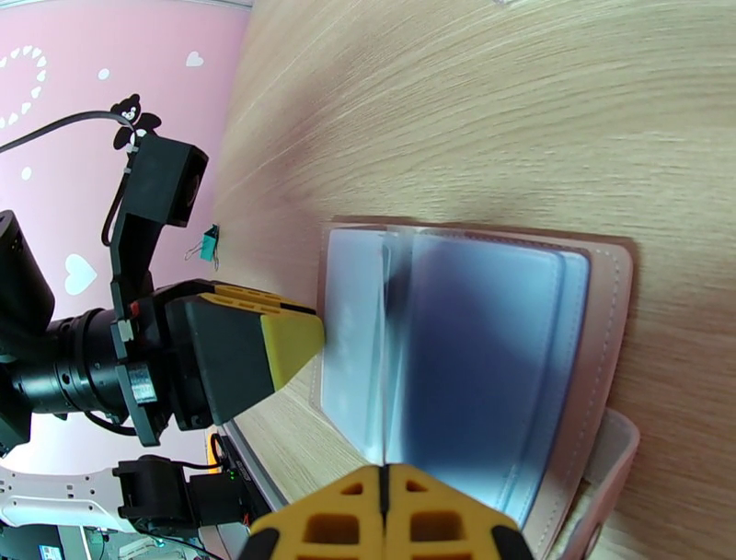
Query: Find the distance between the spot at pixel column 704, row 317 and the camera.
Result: roughly 6.3 cm
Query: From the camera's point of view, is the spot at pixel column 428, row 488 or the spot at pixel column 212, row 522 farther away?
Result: the spot at pixel column 212, row 522
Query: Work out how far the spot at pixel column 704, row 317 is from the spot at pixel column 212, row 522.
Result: roughly 43.8 cm
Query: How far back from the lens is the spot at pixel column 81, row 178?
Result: roughly 47.7 cm
